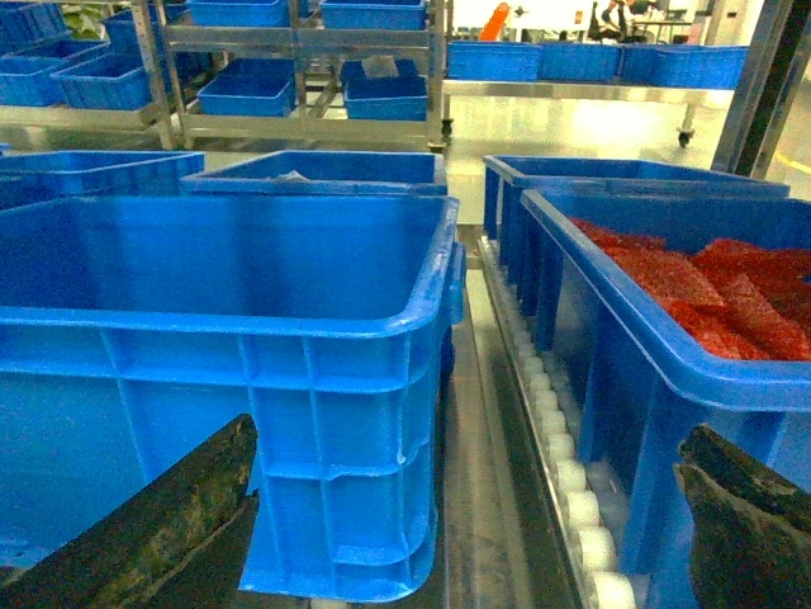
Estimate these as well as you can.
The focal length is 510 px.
jaw tip to the blue crate at column 161, row 373 distance:
16.8 cm.
